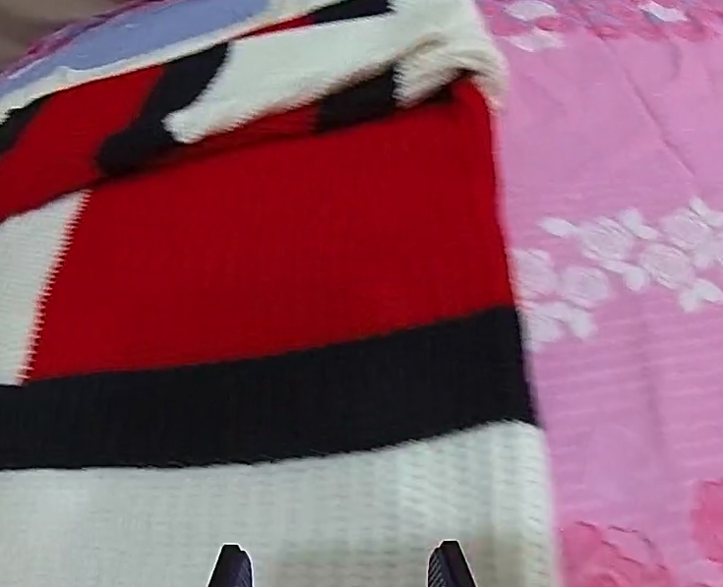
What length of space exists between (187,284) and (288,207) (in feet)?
0.188

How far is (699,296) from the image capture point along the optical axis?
214 millimetres

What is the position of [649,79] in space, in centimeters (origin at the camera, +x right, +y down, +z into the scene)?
(17.2, -13.7, 32.8)

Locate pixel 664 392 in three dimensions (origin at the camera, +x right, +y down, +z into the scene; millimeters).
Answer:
(103, 30, 189)

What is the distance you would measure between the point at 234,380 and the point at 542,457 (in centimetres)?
11.0

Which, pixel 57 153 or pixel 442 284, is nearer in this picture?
pixel 442 284

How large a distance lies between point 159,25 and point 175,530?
1.704 feet

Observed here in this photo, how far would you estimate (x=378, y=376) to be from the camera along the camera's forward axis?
203mm

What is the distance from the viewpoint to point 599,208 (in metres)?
0.255

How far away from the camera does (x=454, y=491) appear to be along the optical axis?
16.9 cm

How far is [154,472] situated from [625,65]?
347 mm

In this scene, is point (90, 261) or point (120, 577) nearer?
point (120, 577)

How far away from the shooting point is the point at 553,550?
0.153m

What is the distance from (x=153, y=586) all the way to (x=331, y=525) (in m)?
0.060

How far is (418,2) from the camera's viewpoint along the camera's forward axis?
38.0 centimetres

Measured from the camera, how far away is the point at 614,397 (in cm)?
19.1

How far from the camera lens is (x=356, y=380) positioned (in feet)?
0.668

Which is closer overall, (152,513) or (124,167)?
(152,513)

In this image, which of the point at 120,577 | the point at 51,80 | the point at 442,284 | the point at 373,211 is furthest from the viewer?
the point at 51,80

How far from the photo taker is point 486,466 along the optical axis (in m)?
0.172

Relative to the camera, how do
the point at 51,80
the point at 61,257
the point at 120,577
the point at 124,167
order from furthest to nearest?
the point at 51,80 → the point at 124,167 → the point at 61,257 → the point at 120,577

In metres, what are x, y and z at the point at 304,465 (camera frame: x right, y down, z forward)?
(-0.018, 0.054, 0.186)

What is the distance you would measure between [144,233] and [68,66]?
376 mm
